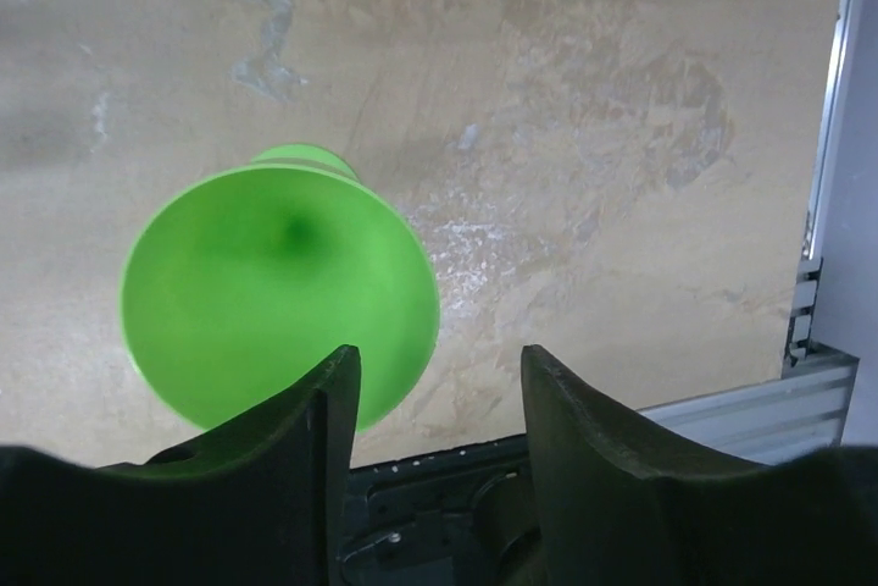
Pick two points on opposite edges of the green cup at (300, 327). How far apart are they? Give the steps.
Real size ≈ 8.1 cm
Edges: (174, 201), (386, 413)
Size in the image = sqrt((386 - 174)^2 + (413 - 201)^2) = 300 px
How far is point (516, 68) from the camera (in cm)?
29.8
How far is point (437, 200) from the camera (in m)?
0.312
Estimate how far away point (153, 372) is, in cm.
14.0
